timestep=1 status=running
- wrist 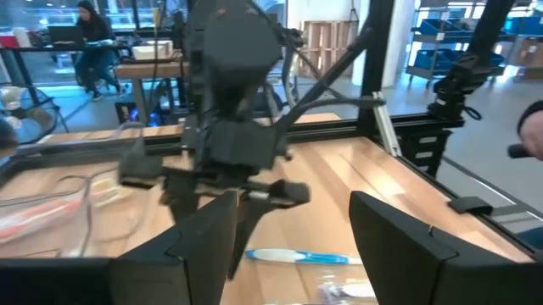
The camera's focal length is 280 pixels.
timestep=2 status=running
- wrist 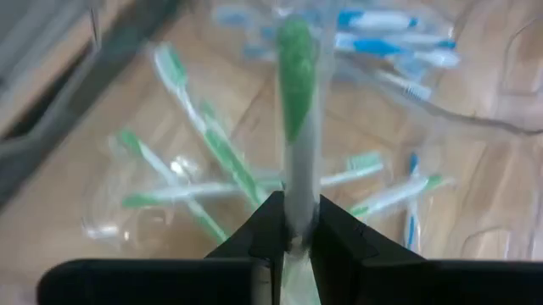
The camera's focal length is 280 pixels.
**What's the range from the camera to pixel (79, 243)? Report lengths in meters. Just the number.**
0.181

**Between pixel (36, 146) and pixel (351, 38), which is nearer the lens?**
pixel (36, 146)

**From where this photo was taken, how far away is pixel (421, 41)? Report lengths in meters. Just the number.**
0.246

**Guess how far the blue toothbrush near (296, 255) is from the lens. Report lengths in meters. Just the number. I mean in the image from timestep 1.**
0.318

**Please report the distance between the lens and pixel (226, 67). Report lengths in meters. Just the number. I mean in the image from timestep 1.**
0.210

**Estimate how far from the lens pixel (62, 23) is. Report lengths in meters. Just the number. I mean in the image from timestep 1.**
3.292

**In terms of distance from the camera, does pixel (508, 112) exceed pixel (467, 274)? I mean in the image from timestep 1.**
Yes.

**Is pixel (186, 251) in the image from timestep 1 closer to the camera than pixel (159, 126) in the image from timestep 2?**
Yes.

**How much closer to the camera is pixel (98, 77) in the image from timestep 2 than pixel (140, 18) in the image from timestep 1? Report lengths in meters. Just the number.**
2.819

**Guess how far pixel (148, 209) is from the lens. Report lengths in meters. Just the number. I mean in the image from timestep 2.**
0.195

